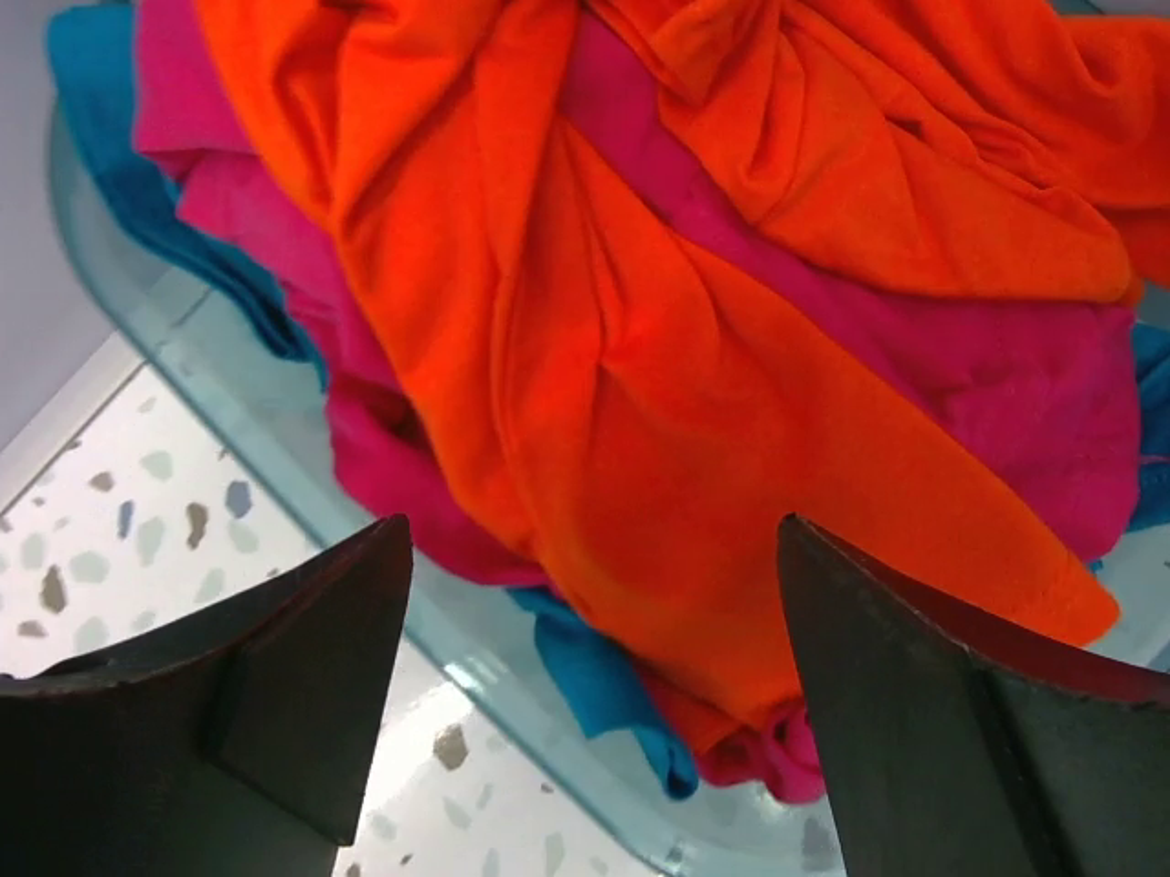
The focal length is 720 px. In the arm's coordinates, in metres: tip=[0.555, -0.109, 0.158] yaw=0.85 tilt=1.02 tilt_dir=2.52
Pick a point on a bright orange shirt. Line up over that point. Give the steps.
Bright orange shirt: at (695, 421)
Going straight down, the gripper lands at: (618, 538)
Error right in the picture ~ 0.021 m
Error up in the picture ~ 0.029 m
Picture right, in the arm's axes = (cos(yaw), sin(yaw)) = (cos(0.85), sin(0.85)) = (0.660, 0.751)
Picture up, in the arm's axes = (-sin(yaw), cos(yaw)) = (-0.751, 0.660)
Move = error right * picture right + error up * picture up = 0.021 * (0.660, 0.751) + 0.029 * (-0.751, 0.660) = (-0.008, 0.035) m
Target = tip + move = (0.555, -0.109) + (-0.008, 0.035) = (0.547, -0.074) m
Length of the move = sqrt((-0.008)**2 + 0.035**2) = 0.036 m
Lined up before moving (within 0.02 m)? 0.036 >= 0.02, so no
